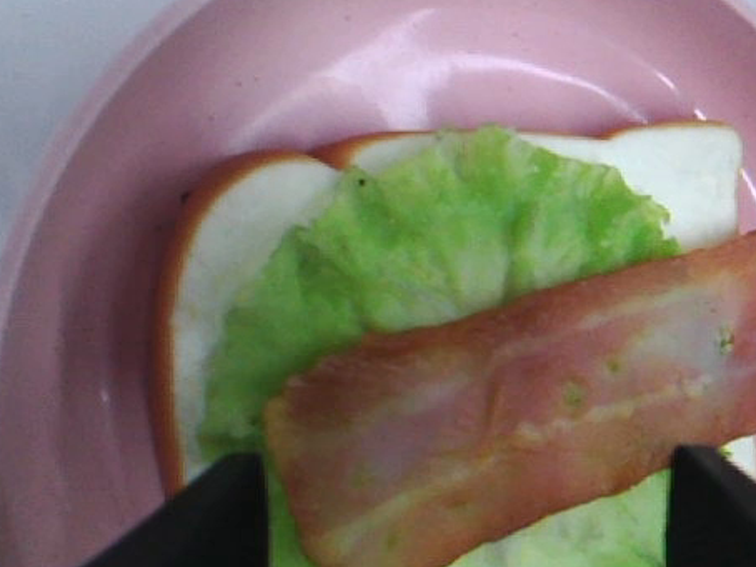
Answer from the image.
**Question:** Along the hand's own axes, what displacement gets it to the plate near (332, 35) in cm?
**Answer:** 2.5 cm to the left, 6.2 cm up and 7.0 cm forward in the gripper frame.

